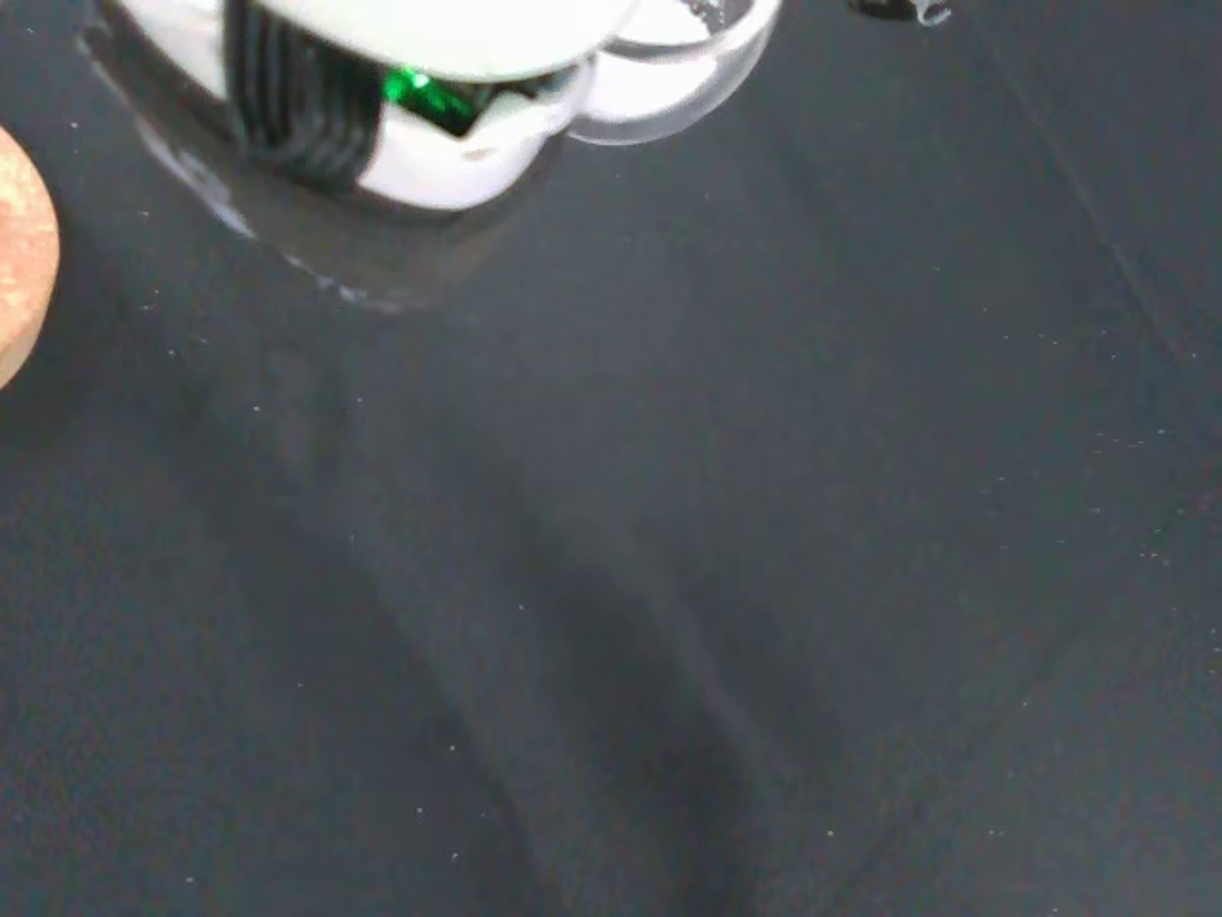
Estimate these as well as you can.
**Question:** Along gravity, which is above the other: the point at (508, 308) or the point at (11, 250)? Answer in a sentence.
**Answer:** It's the point at (11, 250).

